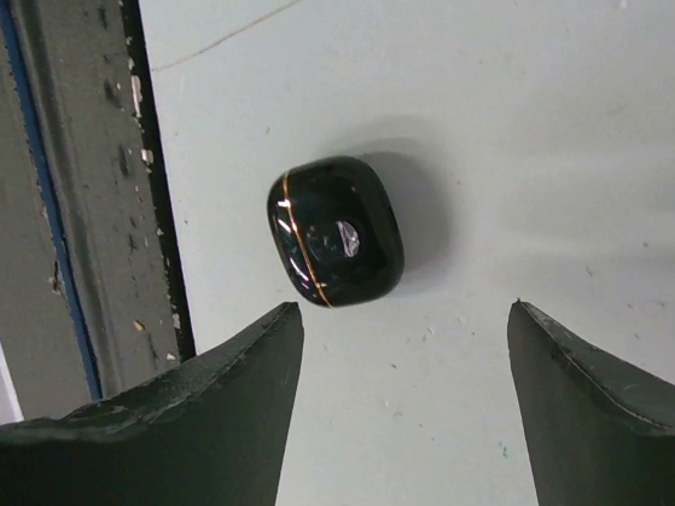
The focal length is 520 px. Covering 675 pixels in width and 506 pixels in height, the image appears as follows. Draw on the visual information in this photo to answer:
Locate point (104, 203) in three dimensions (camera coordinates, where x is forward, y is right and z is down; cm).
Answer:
(24.5, -10.2, -2.2)

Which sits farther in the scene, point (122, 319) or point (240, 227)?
point (122, 319)

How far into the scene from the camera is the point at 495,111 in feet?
0.535

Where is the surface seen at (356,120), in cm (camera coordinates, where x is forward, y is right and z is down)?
(18.4, 0.7, -4.7)

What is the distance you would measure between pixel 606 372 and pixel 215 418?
0.220ft

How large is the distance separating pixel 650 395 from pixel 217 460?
0.228 ft

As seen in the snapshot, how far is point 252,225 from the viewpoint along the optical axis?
0.218m

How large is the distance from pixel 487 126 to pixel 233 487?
0.422 feet

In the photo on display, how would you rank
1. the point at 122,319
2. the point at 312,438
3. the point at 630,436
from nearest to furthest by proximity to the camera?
the point at 630,436
the point at 312,438
the point at 122,319

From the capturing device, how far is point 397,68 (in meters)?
0.172

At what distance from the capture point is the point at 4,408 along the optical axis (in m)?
0.329

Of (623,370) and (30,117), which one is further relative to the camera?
(30,117)

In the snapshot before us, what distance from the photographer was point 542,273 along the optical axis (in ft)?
0.568

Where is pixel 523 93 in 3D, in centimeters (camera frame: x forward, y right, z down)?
(15.8, 5.9, -5.0)

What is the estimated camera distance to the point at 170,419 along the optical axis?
0.072m

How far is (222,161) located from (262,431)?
0.424ft

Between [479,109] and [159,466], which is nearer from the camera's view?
[159,466]

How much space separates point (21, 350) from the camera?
0.985 feet

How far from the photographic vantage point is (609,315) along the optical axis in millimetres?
168

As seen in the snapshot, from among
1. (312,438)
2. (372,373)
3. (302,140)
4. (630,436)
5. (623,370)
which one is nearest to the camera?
(630,436)

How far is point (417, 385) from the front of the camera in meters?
0.210

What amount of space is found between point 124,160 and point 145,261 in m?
0.045

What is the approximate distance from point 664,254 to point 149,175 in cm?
20.1
